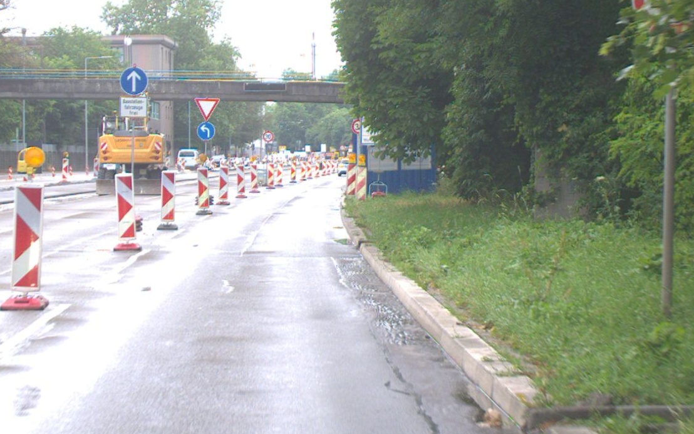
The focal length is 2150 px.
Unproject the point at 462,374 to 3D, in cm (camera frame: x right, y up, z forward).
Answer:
(82, -111, 1523)

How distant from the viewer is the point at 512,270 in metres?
22.2

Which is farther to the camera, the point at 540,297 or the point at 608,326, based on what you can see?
the point at 540,297

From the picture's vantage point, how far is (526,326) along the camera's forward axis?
1649 centimetres

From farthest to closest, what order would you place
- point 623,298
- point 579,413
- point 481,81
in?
point 481,81, point 623,298, point 579,413

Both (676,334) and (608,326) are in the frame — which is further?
(608,326)

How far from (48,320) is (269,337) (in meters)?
2.39

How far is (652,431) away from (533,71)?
74.7 ft

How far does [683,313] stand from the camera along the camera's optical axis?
1516 cm

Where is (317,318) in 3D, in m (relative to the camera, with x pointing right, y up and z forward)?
(-0.27, -0.95, 20.12)

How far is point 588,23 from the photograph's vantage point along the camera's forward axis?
33486 millimetres

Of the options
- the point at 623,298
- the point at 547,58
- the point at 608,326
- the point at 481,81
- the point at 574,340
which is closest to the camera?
the point at 574,340

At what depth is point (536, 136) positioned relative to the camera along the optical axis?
137ft

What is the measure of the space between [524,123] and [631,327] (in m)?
26.1

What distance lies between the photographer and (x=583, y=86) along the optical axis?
110ft

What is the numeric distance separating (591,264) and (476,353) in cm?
513

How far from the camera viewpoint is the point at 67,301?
71.2 ft

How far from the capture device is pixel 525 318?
16.6m

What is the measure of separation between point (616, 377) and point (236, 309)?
29.2ft

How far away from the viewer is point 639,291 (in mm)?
17047

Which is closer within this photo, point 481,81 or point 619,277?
point 619,277

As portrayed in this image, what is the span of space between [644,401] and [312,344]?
5893 mm

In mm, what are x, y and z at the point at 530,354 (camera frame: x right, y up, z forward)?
(1290, -956, 15154)
